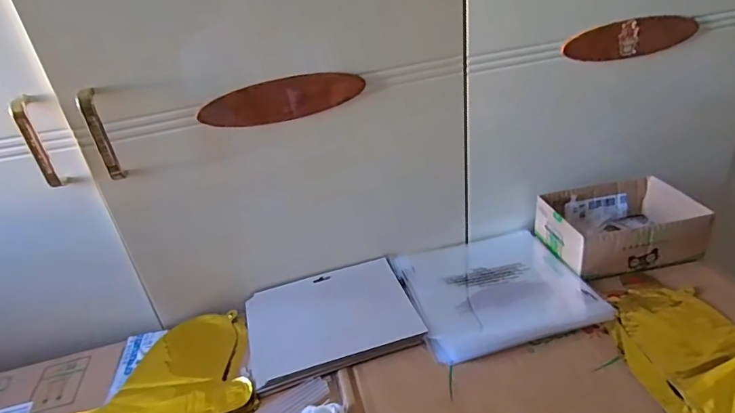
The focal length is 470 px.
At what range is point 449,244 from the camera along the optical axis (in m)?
0.740

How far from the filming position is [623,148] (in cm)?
79.3

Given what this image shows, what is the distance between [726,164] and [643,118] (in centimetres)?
16.2

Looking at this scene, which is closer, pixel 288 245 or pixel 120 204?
pixel 120 204

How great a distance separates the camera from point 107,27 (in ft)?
2.080

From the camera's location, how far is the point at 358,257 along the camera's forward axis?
29.24 inches

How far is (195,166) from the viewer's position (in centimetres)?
63.0

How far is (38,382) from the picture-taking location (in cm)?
59.0

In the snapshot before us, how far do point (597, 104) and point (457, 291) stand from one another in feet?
1.348

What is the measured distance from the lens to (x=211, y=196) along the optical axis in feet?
2.134

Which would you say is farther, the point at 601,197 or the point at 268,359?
the point at 601,197

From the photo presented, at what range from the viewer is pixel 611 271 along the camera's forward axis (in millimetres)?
625

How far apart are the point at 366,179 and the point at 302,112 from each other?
193mm

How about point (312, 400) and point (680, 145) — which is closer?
point (312, 400)

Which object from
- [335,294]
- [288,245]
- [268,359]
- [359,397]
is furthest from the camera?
[288,245]

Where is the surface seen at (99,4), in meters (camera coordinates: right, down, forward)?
(-0.356, -0.268, 0.625)

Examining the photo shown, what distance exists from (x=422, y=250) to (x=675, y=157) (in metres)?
0.454

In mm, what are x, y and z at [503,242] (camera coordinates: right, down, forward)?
(212, 55, 734)

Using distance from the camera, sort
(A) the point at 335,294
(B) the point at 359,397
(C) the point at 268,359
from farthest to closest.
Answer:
(A) the point at 335,294 → (C) the point at 268,359 → (B) the point at 359,397

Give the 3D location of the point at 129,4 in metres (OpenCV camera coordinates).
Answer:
(-0.327, -0.278, 0.647)

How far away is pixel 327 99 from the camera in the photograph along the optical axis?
0.572 meters

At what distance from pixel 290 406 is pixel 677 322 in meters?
0.453

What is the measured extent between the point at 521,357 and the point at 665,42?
46.6cm
